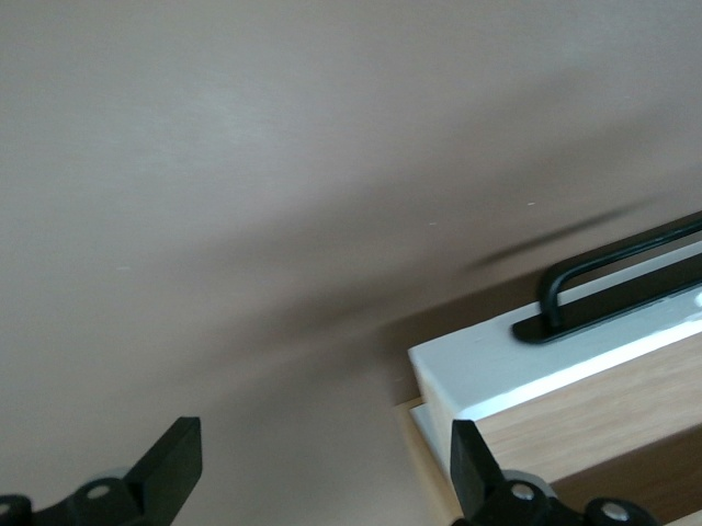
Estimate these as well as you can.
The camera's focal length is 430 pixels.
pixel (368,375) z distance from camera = 40.1 cm.
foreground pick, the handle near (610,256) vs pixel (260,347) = The handle near (610,256).
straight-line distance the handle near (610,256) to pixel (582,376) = 7.0 cm.
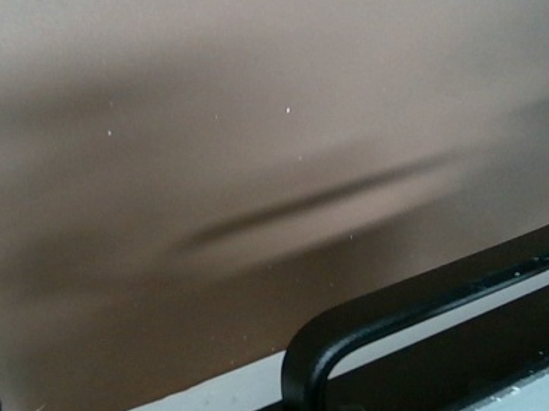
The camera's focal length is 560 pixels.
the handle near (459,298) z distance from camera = 17.6 cm.
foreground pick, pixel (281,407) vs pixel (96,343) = Pixel (281,407).
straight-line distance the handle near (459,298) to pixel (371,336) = 3.1 cm.
